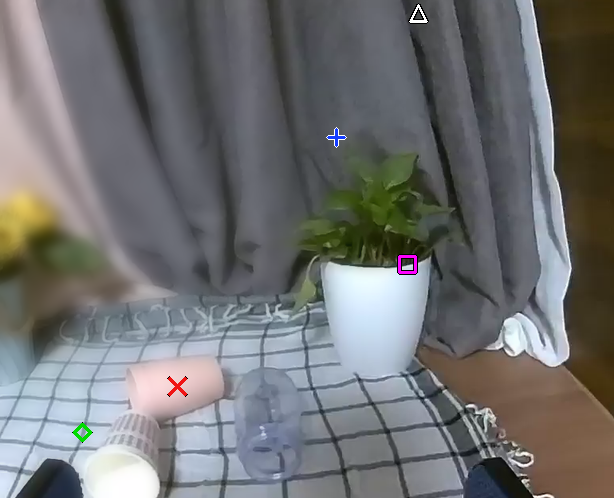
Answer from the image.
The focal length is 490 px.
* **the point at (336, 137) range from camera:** 0.69 metres
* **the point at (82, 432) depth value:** 0.52 metres
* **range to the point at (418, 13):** 0.58 metres
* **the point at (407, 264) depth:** 0.58 metres
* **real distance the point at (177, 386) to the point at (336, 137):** 0.40 metres
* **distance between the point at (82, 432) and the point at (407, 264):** 0.44 metres
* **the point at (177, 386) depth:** 0.53 metres
